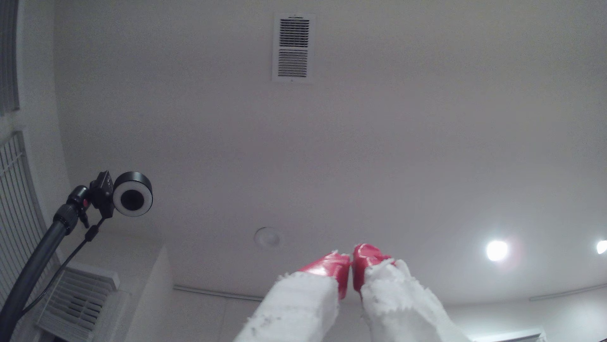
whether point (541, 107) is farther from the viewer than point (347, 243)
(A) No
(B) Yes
(A) No
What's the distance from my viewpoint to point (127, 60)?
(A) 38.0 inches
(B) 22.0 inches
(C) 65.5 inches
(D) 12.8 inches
(A) 38.0 inches
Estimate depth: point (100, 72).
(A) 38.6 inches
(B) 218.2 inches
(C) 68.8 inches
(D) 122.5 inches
(A) 38.6 inches
